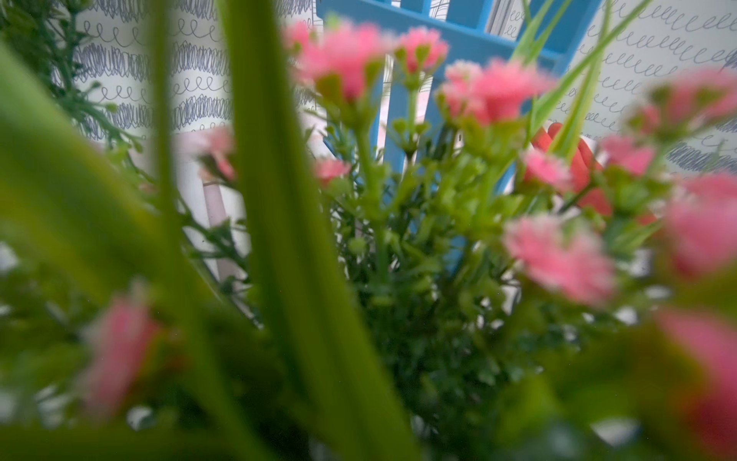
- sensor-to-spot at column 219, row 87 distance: 344 millimeters
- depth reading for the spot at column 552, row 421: 44 millimeters
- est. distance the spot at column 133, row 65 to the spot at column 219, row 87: 87 millimeters
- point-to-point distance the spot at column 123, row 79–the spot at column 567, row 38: 406 millimeters
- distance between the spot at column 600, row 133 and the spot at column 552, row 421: 587 millimeters
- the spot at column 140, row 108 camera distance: 312 millimeters
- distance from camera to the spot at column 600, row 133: 451 millimeters
